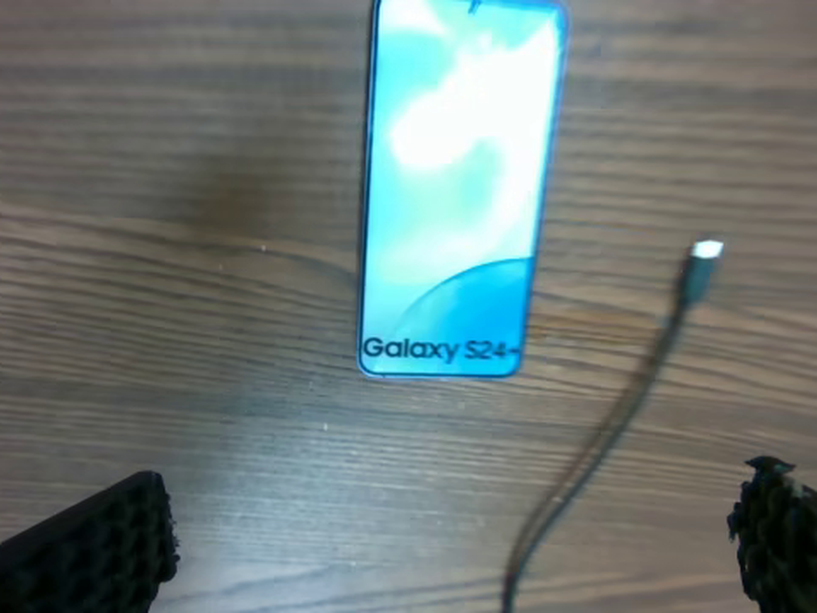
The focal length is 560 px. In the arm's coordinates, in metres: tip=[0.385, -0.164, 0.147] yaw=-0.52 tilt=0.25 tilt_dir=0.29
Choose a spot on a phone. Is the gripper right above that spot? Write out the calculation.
Phone: at (468, 53)
Where the gripper would land: (376, 292)
Gap right in the picture ≈ 0.037 m
Gap up in the picture ≈ 0.095 m
Picture right, in the arm's axes = (cos(yaw), sin(yaw)) = (cos(-0.52), sin(-0.52)) = (0.868, -0.497)
Picture up, in the arm's axes = (-sin(yaw), cos(yaw)) = (0.497, 0.868)
Move = gap right × picture right + gap up × picture up = 0.037 × (0.868, -0.497) + 0.095 × (0.497, 0.868) = (0.079, 0.064) m
New position = tip + move = (0.385, -0.164) + (0.079, 0.064) = (0.464, -0.100) m
Distance to move = √(0.079² + 0.064²) = 0.102 m
Lined up (within 0.02 m)? 0.102 ≥ 0.02, so no
